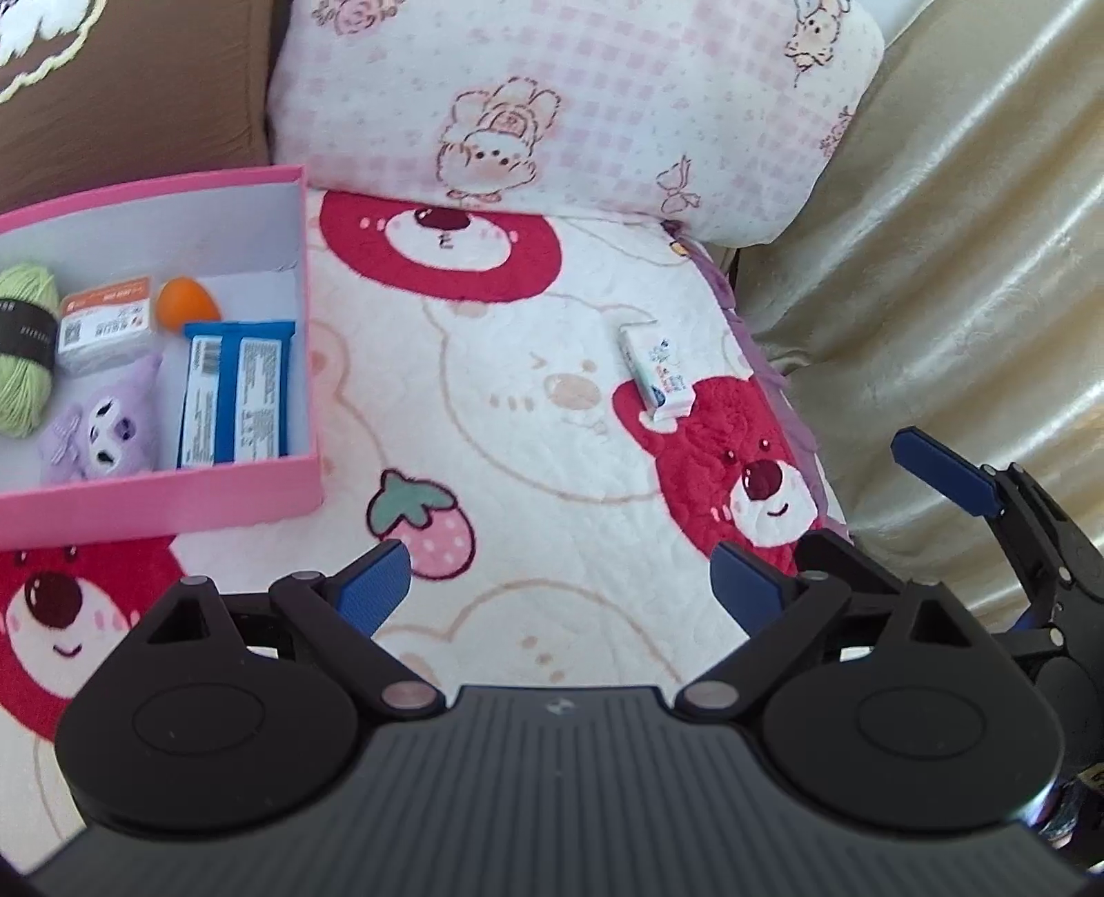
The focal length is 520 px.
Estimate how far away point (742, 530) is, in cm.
40.9
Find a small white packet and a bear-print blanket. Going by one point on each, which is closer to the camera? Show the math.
Small white packet: at (659, 373), depth ≈ 42.7 cm
Bear-print blanket: at (525, 428), depth ≈ 37.9 cm
Depths: 37.9 < 42.7
Closer: bear-print blanket
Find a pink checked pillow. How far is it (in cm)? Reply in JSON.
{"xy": [566, 104], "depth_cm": 38.5}
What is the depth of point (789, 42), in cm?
36.3
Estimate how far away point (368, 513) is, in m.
0.311
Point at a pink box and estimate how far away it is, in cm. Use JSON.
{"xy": [173, 508], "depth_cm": 21.4}
